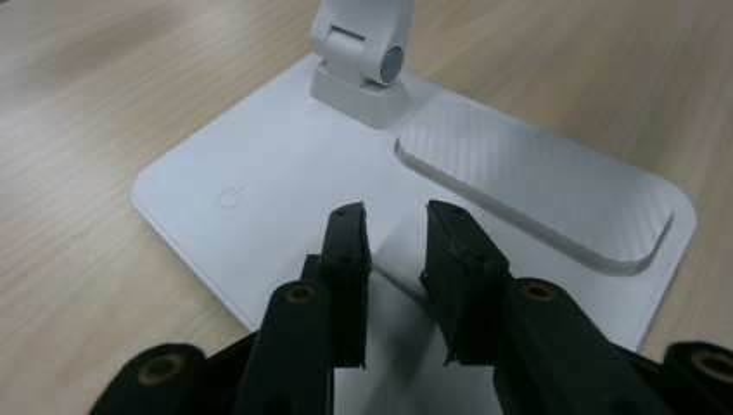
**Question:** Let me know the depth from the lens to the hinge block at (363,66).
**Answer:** 0.14 m

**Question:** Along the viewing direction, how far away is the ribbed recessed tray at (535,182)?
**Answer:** 0.12 m

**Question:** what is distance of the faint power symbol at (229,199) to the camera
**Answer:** 0.14 m

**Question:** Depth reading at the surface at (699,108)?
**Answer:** 0.17 m

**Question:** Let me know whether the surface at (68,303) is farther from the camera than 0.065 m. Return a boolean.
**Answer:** true

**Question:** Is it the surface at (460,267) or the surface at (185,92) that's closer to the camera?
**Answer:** the surface at (460,267)

